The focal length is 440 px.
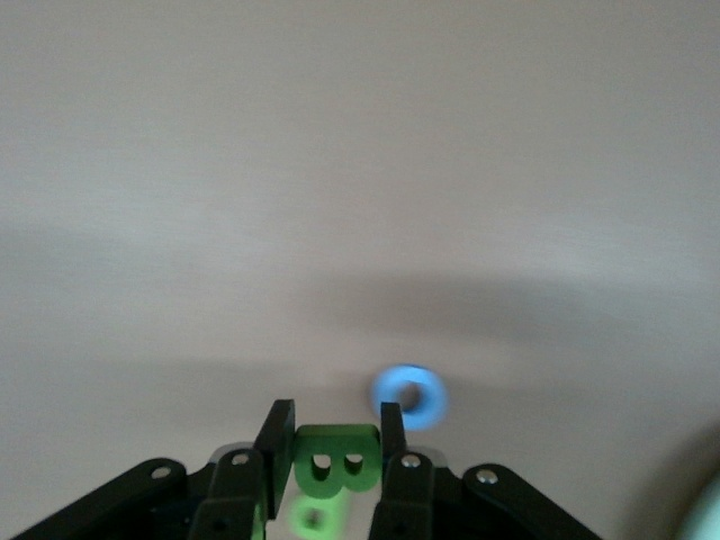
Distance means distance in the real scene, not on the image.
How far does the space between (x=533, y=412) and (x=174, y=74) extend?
0.826ft

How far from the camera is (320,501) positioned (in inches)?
8.76

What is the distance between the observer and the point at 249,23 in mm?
216

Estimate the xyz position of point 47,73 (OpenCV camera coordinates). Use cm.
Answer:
(-15.6, -9.9, 21.3)

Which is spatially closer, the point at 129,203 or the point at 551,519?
the point at 551,519

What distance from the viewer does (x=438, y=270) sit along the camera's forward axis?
0.734 ft

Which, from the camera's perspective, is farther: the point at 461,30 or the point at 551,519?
the point at 461,30

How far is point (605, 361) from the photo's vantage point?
22.9cm

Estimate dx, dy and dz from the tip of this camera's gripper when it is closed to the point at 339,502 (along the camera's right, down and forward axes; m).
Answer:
(-0.002, 0.056, 0.062)

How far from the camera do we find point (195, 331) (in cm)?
22.0

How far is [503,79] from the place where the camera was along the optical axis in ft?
0.73

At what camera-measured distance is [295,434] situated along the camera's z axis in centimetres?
15.0

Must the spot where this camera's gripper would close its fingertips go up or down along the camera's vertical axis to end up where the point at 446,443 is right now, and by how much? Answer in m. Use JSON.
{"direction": "down", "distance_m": 0.026}

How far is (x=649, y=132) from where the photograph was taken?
0.23 m

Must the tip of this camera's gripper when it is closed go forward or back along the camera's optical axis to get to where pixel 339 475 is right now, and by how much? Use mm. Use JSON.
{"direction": "back", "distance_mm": 19}

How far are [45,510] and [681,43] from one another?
1.329ft

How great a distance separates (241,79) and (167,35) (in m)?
0.04

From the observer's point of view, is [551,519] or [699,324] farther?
[699,324]

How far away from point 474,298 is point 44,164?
8.90 inches

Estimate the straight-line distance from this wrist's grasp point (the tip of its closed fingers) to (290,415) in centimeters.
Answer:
2.4

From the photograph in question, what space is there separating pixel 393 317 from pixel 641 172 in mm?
151

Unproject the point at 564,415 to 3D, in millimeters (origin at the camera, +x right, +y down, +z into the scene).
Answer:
(106, 74, 229)

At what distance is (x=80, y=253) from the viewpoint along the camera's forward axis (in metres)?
0.22

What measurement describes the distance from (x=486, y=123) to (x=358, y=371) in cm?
14.3

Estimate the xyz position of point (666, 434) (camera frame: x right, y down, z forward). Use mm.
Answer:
(162, 86, 231)
